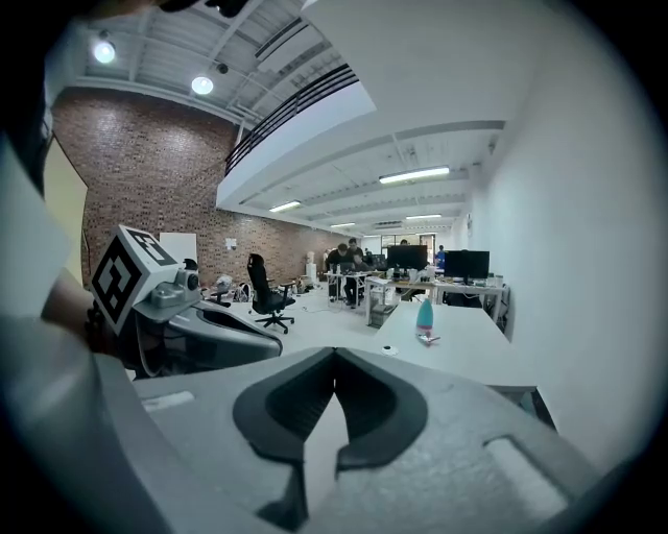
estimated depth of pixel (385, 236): 517 cm.
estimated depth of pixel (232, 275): 366 cm.
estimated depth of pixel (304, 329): 221 cm.
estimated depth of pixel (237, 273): 378 cm.
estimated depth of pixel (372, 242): 526 cm.
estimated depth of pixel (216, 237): 329 cm.
